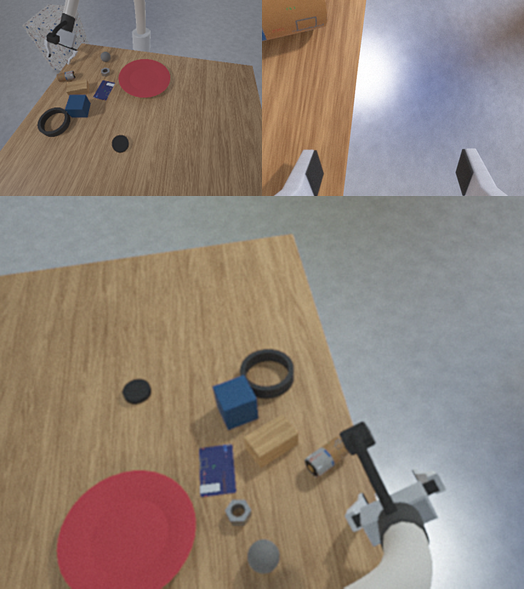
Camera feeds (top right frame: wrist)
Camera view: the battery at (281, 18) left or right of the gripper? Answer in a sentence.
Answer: From the hand's current position, the battery at (281, 18) is to the left.
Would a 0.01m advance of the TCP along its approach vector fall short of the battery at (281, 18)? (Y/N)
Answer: Y.
